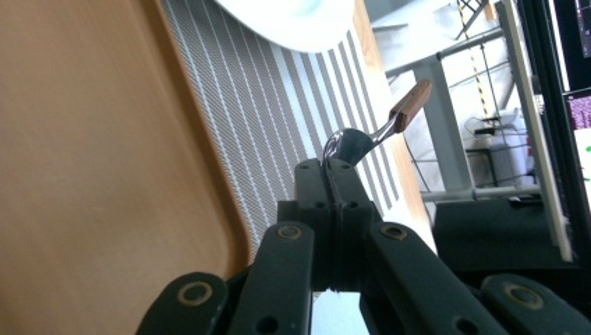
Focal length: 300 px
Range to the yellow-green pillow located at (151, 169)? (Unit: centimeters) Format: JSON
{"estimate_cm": null}
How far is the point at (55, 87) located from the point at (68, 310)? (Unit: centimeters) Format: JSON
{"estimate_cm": 9.1}
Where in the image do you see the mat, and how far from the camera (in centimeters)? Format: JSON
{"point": [279, 126], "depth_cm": 22.5}
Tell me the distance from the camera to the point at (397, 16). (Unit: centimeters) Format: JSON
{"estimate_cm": 171.0}
